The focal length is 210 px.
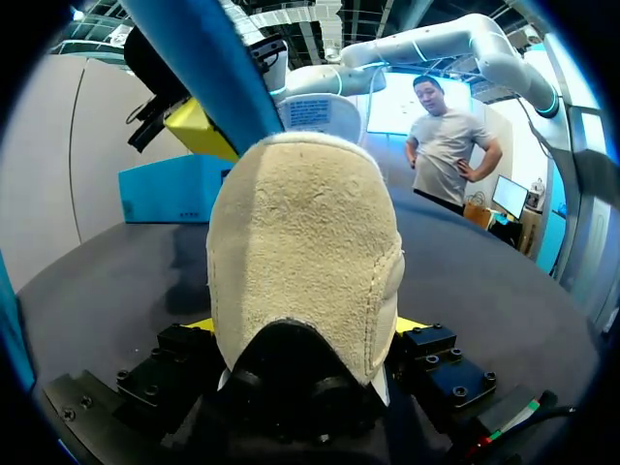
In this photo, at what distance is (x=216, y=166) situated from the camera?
386mm

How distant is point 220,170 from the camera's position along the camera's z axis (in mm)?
404

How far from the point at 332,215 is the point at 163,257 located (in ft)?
0.91

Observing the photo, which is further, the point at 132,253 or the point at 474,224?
the point at 474,224

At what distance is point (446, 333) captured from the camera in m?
0.06

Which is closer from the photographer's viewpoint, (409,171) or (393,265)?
(393,265)

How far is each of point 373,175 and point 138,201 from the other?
533 millimetres

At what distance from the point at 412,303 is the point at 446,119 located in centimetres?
115.5

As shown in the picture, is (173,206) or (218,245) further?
(173,206)

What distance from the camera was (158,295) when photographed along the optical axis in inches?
6.28

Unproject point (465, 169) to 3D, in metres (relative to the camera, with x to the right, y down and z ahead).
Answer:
(0.816, -0.354, 0.789)

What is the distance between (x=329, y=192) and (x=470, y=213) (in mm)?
1861

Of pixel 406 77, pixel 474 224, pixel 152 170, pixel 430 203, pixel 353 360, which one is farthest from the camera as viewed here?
pixel 406 77

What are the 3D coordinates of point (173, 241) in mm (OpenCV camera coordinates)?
(-222, 7, 287)

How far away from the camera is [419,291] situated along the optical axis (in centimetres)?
18.1

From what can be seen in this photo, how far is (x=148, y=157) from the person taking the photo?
1463mm

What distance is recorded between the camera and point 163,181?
1.120 ft

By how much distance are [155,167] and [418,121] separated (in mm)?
1316

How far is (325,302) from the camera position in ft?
0.18

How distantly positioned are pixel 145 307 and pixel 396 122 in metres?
2.05

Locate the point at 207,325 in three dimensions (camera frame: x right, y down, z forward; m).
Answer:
(-0.048, 0.042, 0.084)

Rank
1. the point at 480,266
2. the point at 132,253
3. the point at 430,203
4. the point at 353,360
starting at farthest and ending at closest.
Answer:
the point at 430,203
the point at 132,253
the point at 480,266
the point at 353,360

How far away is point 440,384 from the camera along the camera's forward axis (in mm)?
40
